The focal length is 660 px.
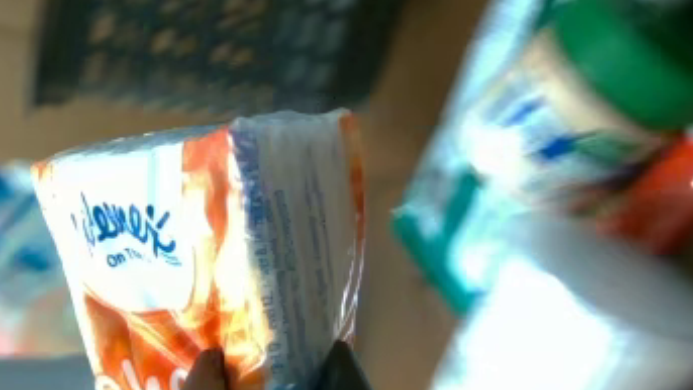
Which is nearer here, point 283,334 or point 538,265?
point 283,334

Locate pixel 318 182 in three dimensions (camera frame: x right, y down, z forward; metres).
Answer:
(-0.004, -0.002, 0.095)

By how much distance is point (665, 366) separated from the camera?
0.223 m

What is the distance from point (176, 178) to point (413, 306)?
14.79 inches

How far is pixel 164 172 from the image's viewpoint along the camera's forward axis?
86 mm

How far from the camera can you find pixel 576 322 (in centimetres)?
22.4

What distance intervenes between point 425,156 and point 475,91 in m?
0.083

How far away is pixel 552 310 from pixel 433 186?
0.656 ft

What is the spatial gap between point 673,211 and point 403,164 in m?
0.247

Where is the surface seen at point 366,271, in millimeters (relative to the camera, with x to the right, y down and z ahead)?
(14, 59, 520)

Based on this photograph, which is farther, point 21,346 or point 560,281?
point 21,346

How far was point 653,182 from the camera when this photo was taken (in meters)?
0.275

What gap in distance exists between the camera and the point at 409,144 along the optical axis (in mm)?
495

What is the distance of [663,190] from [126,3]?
1.220 feet

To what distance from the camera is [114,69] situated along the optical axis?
482 millimetres

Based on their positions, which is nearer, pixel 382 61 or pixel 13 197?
pixel 382 61

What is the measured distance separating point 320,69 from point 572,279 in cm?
35.4

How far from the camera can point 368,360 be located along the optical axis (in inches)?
19.31

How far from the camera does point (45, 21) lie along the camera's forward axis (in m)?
0.447

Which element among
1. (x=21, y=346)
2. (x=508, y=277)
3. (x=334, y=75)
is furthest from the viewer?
(x=21, y=346)

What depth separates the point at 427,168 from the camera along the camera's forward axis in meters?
0.433

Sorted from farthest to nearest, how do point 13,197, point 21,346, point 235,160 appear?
point 21,346 > point 13,197 > point 235,160

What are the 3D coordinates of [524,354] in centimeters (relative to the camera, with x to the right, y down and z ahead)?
(5.9, 5.4, 23.4)
